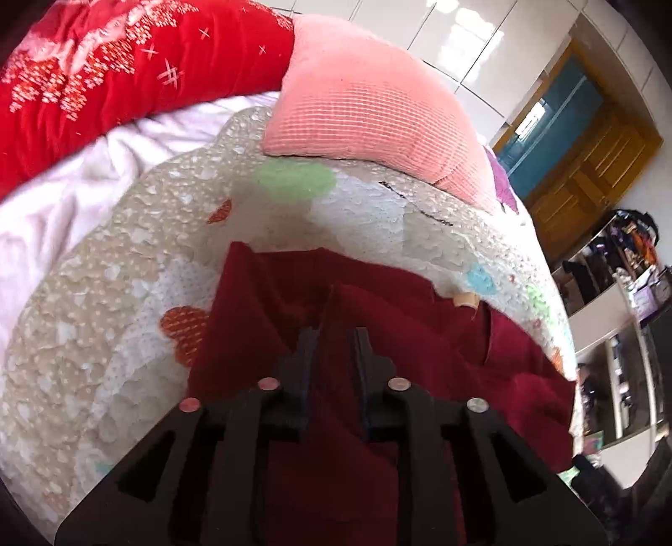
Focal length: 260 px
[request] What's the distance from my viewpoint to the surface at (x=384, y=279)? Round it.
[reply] Approx. 21 cm
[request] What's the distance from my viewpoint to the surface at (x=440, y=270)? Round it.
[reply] Approx. 27 cm
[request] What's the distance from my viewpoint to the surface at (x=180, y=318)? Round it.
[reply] Approx. 15 cm
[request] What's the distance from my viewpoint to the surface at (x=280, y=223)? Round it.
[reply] Approx. 22 cm
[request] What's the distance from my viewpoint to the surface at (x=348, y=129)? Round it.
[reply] Approx. 26 cm
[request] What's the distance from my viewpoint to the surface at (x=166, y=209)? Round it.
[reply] Approx. 18 cm
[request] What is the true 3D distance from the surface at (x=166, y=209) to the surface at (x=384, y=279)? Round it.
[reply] Approx. 19 cm
